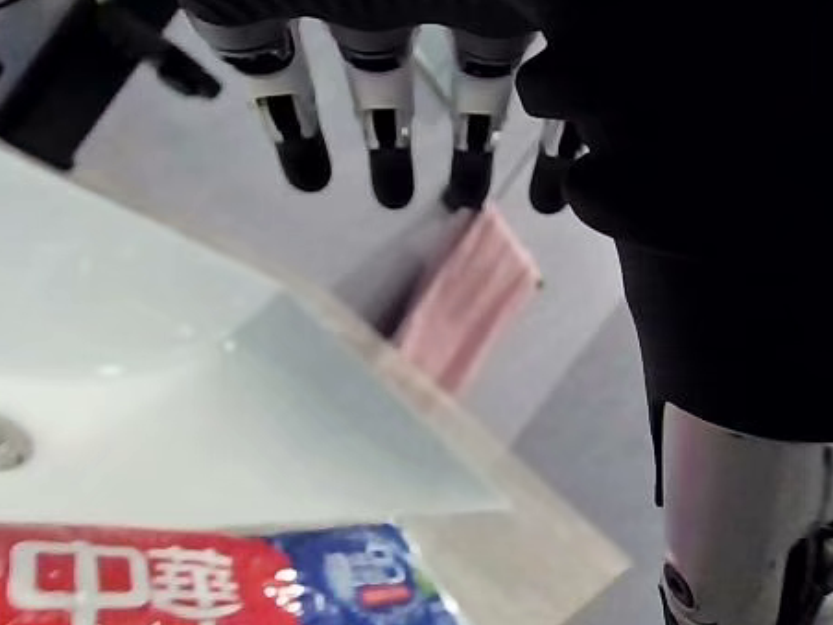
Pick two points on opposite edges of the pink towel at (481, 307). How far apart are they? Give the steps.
True size ≈ 14.5 cm
Edges: (435, 273), (507, 326)
Apparent size = √((507 − 435)² + (326 − 273)²) = 89 px
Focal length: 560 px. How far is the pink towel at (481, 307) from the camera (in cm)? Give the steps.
Depth = focal length × true size ÷ apparent size = 560 × 14.5 ÷ 89 = 91.2 cm
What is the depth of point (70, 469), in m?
0.301
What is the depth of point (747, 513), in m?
0.077
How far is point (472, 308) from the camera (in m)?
0.859
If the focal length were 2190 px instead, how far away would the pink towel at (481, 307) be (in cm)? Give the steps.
Depth = focal length × true size ÷ apparent size = 2190 × 14.5 ÷ 89 = 356.8 cm
